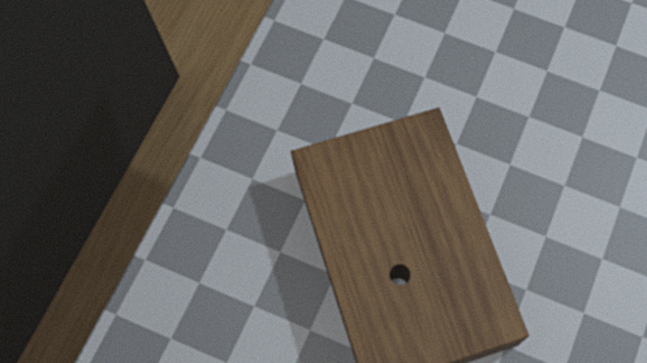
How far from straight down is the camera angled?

Roughly 22°

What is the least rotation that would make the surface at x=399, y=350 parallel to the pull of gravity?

Roughly 90°

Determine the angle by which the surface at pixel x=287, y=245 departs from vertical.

Roughly 90°

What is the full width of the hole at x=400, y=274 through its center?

Roughly 1.4 centimeters

